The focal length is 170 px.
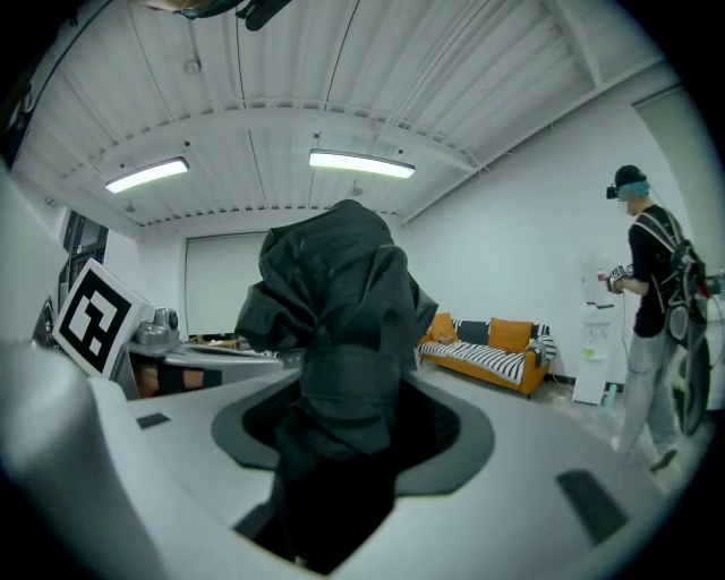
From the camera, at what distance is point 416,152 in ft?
5.698

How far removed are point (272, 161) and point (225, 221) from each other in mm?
1563

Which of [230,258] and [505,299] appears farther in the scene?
[230,258]

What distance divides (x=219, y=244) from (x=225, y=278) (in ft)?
2.193

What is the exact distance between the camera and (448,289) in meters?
2.642

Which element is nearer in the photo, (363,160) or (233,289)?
(363,160)

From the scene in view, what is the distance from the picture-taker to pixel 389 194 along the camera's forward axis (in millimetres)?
2720

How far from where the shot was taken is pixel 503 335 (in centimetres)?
159.8

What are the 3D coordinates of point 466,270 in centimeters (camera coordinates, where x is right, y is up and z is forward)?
(171.6, 31.2, 229.4)

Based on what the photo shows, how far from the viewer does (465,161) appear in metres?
1.684

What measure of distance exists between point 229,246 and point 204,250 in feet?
1.672

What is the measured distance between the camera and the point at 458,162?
5.449 ft

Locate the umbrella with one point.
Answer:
(337, 330)

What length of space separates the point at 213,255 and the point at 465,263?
14.009 feet

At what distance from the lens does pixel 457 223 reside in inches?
92.74

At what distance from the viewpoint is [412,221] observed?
3325 millimetres

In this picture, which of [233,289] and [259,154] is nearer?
[259,154]

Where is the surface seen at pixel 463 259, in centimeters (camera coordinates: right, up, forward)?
(169.6, 47.1, 231.3)
